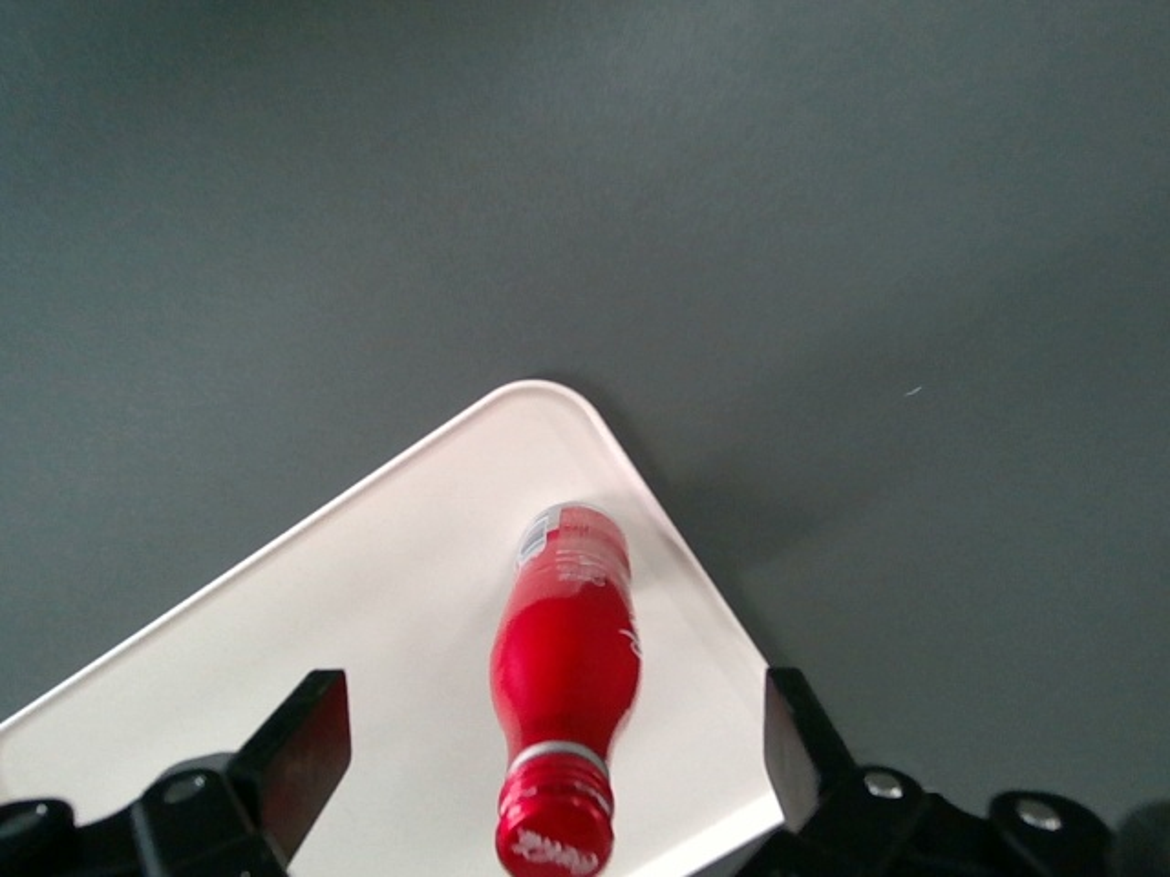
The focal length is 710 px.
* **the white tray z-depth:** 34 centimetres
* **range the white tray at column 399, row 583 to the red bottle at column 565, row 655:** 16 centimetres
